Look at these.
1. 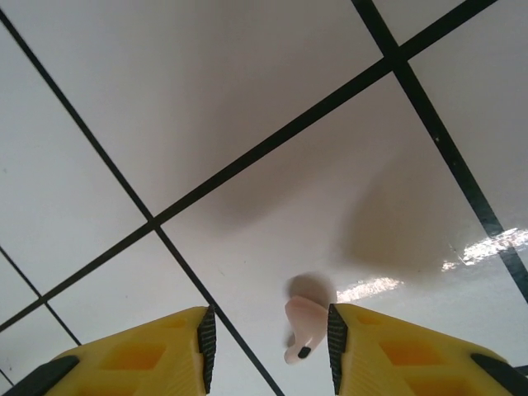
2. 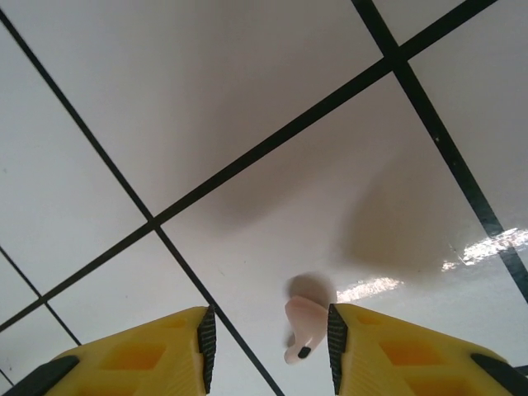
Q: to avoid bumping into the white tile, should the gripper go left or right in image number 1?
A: right
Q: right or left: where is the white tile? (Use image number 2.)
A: left
